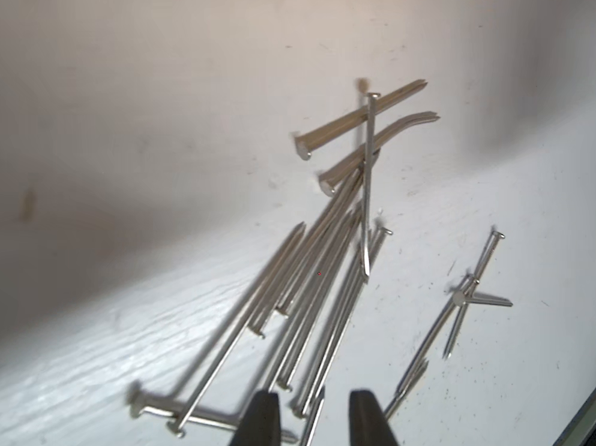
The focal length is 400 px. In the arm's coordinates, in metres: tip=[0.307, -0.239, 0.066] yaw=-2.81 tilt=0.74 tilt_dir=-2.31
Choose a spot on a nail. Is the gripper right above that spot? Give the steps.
Nail: at (332, 130)
Where the gripper would land: (221, 321)
Gap right in the picture ≈ 0.046 m
Gap up in the picture ≈ 0.059 m
Picture right, in the arm's axes = (cos(yaw), sin(yaw)) = (cos(-2.81), sin(-2.81)) = (-0.946, -0.326)
Picture up, in the arm's axes = (-sin(yaw), cos(yaw)) = (0.326, -0.946)
Move = gap right × picture right + gap up × picture up = 0.046 × (-0.946, -0.326) + 0.059 × (0.326, -0.946) = (-0.024, -0.071) m
Target = tip + move = (0.307, -0.239) + (-0.024, -0.071) = (0.283, -0.310) m
Length of the move = √((-0.024)² + (-0.071)²) = 0.075 m
Lined up (within 0.02 m)? 0.075 ≥ 0.02, so no
